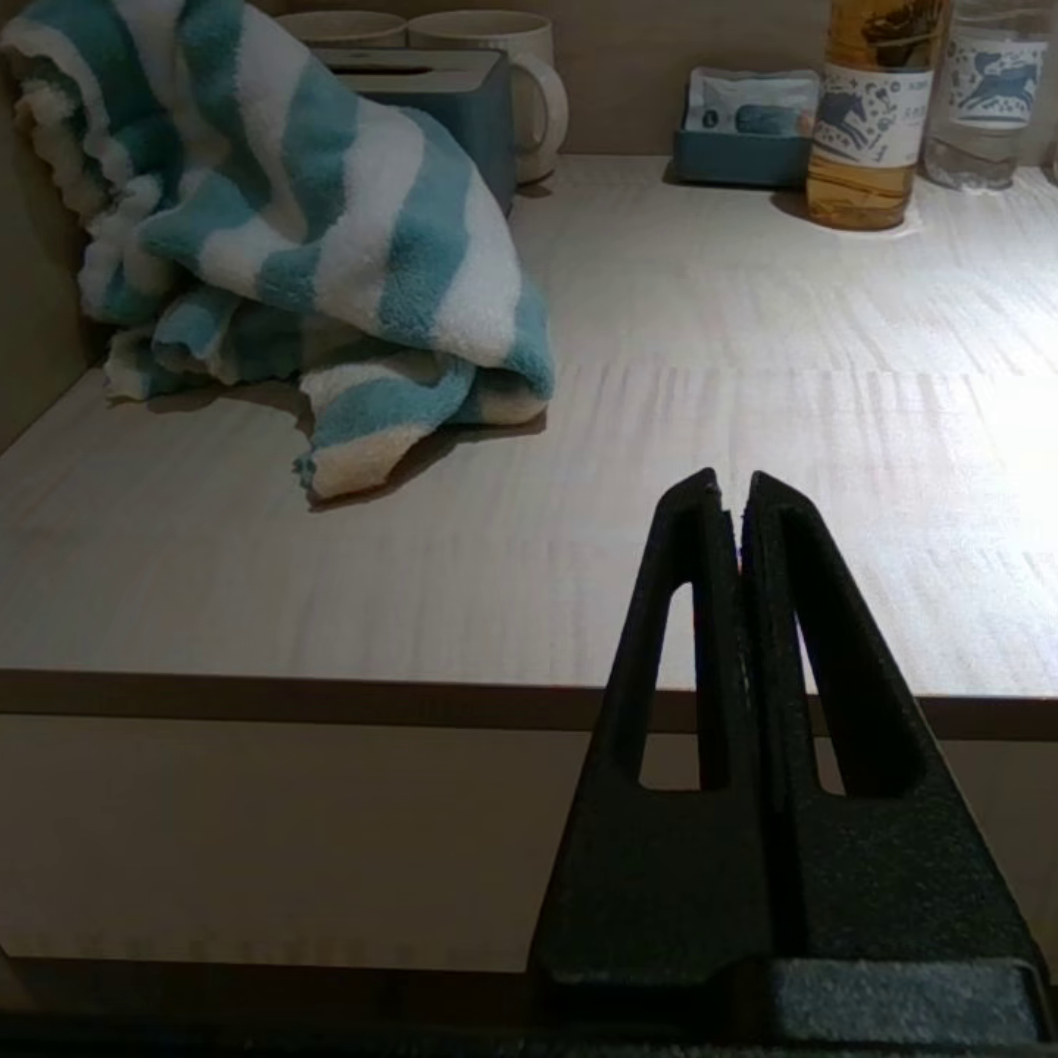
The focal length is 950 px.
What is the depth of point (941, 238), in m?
0.584
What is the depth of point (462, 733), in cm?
29.1
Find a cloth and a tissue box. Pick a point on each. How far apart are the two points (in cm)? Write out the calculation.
Cloth: pixel (290, 249), depth ≈ 38.4 cm
Tissue box: pixel (437, 93), depth ≈ 47.5 cm
Gap across the image ≈ 11.4 cm
Depth gap = 47.5 - 38.4 = 9.1 cm
Straight-line distance = sqrt(gap across the image^2 + depth gap^2) = sqrt(11.4^2 + 9.1^2) = 14.6 cm
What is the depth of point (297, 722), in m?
0.290
